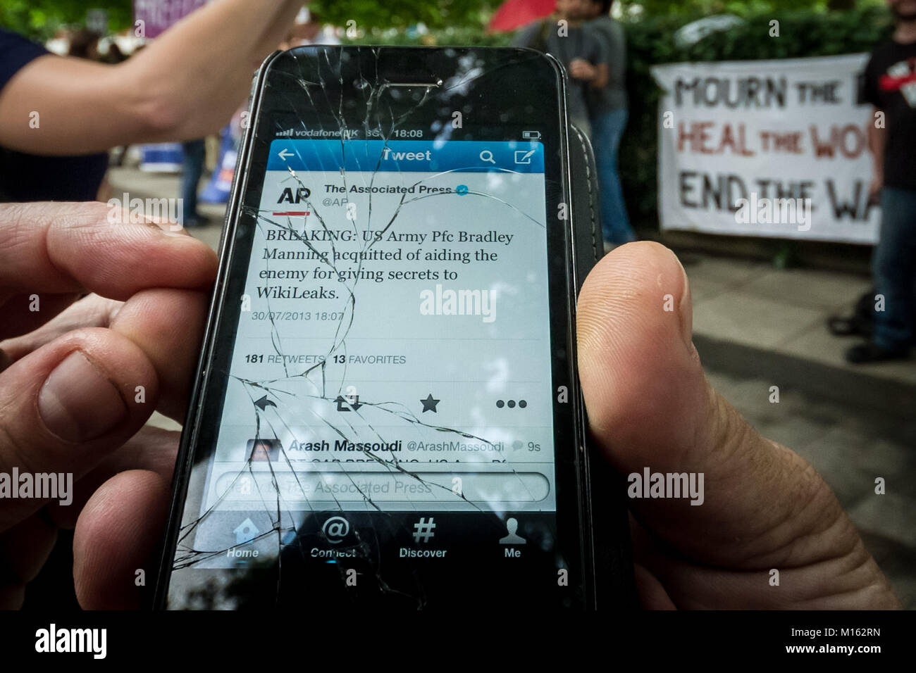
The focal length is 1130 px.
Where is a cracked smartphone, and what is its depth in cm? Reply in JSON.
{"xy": [393, 349], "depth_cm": 18.8}
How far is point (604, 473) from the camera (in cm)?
18.3
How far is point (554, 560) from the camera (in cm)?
17.6
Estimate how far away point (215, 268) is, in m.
0.193
